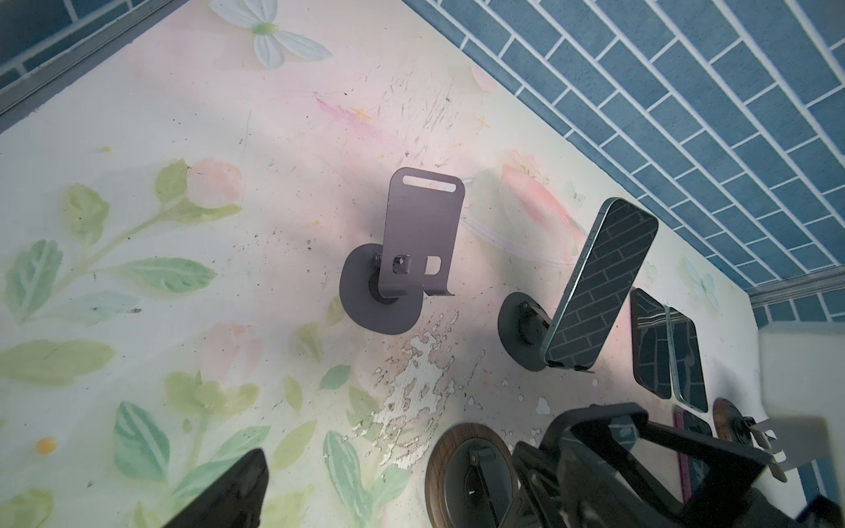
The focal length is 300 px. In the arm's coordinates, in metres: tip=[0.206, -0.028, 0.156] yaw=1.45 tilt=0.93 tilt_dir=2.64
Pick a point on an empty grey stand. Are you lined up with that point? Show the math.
Empty grey stand: pixel (418, 229)
Where the gripper would land if lowered straight down: (315, 435)
Gap right in the image ~ 0.043 m
Gap up in the image ~ 0.129 m
Image right, in the arm's axes = (cos(yaw), sin(yaw)) = (cos(1.45), sin(1.45)) = (0.121, 0.993)
Image up, in the arm's axes = (-sin(yaw), cos(yaw)) = (-0.993, 0.121)
Move = gap right * image right + gap up * image up = 0.043 * (0.121, 0.993) + 0.129 * (-0.993, 0.121) = (-0.123, 0.058) m
New position = tip + move = (0.206, -0.028) + (-0.123, 0.058) = (0.083, 0.030) m
Distance to move = sqrt((-0.123)**2 + 0.058**2) = 0.136 m
Lined up (within 0.02 m)? 0.136 >= 0.02, so no
